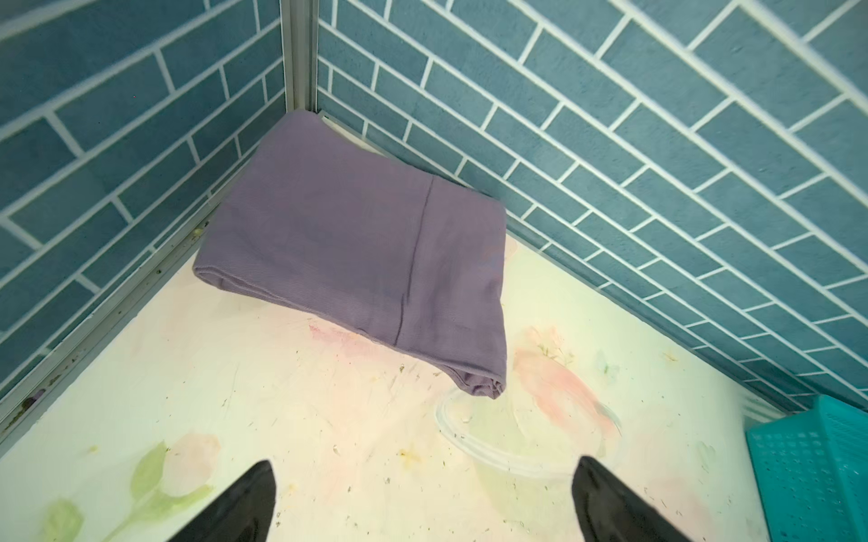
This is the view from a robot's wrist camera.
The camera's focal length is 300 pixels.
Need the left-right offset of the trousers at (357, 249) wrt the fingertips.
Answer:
0.080 m left
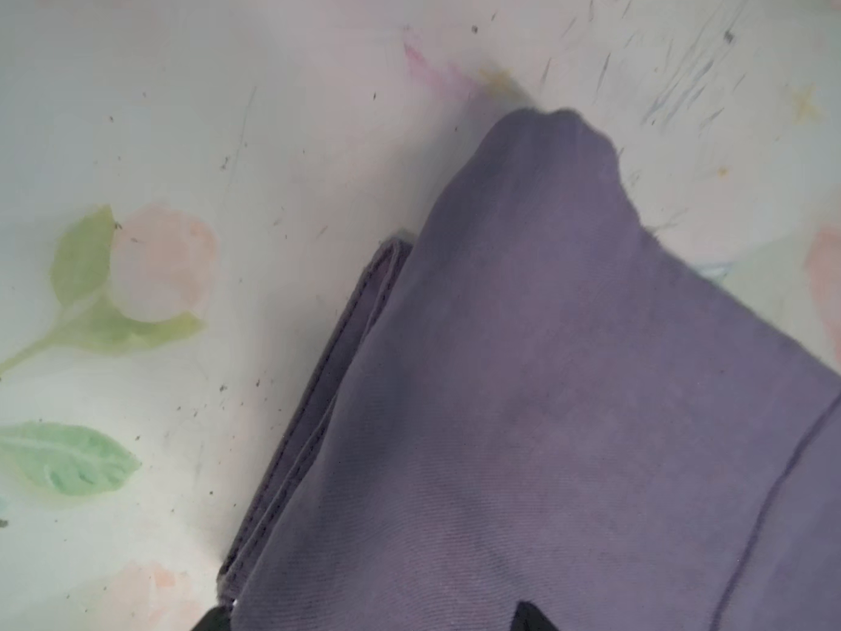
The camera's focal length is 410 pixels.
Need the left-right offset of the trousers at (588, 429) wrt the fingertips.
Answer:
0.084 m right
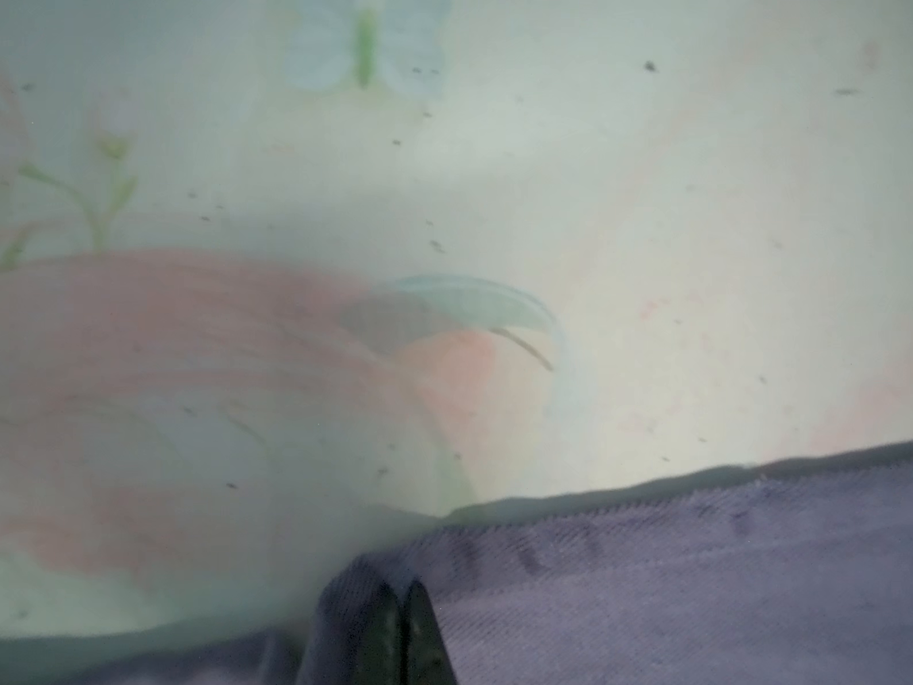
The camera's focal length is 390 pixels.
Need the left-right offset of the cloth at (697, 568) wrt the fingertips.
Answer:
0.076 m right
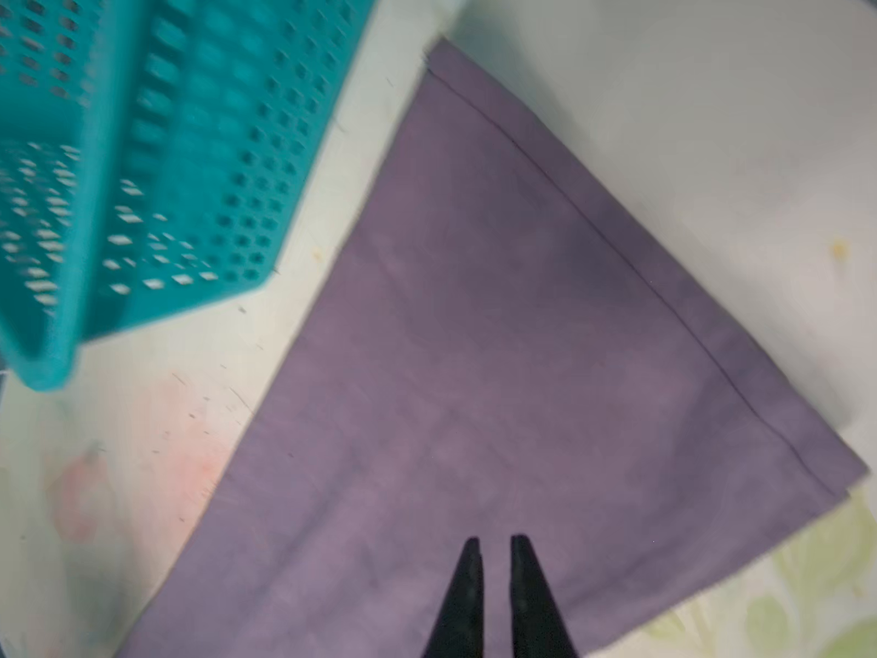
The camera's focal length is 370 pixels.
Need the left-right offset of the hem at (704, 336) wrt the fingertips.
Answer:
0.086 m right
